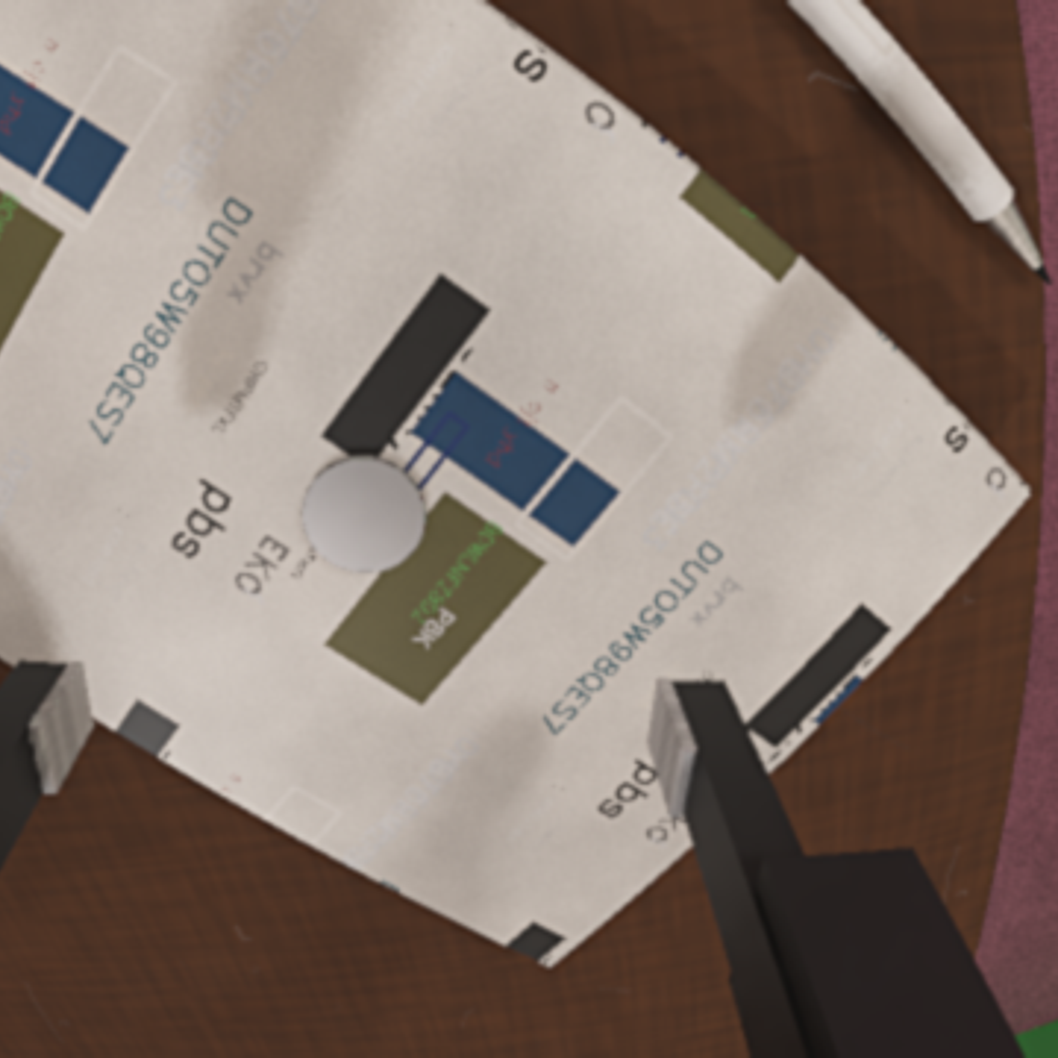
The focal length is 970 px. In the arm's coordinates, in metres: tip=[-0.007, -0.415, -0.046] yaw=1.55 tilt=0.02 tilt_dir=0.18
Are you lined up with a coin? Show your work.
Coin: pixel (362, 512)
Going straight down, the gripper lands at: (381, 571)
Offset right in the picture ≈ -0.003 m
Offset up in the picture ≈ 0.013 m
Picture right, in the arm's axes = (cos(yaw), sin(yaw)) = (cos(1.55), sin(1.55)) = (0.021, 1.000)
Picture up, in the arm's axes = (-sin(yaw), cos(yaw)) = (-1.000, 0.021)
Move = offset right × picture right + offset up × picture up = -0.003 × (0.021, 1.000) + 0.013 × (-1.000, 0.021) = (-0.013, -0.003) m
New position = tip + move = (-0.007, -0.415) + (-0.013, -0.003) = (-0.020, -0.418) m
Distance to move = √((-0.013)² + (-0.003)²) = 0.013 m
Lined up (within 0.02 m)? 0.013 < 0.02, so yes
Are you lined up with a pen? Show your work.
Pen: pixel (924, 119)
Going straight down, the gripper lands at: (381, 571)
Offset right in the picture ≈ 0.101 m
Offset up in the picture ≈ 0.091 m
Picture right, in the arm's axes = (cos(yaw), sin(yaw)) = (cos(1.55), sin(1.55)) = (0.021, 1.000)
Picture up, in the arm's axes = (-sin(yaw), cos(yaw)) = (-1.000, 0.021)
Move = offset right × picture right + offset up × picture up = 0.101 × (0.021, 1.000) + 0.091 × (-1.000, 0.021) = (-0.089, 0.103) m
New position = tip + move = (-0.007, -0.415) + (-0.089, 0.103) = (-0.096, -0.312) m
Distance to move = √((-0.089)² + 0.103²) = 0.136 m
Lined up (within 0.02 m)? 0.136 ≥ 0.02, so no
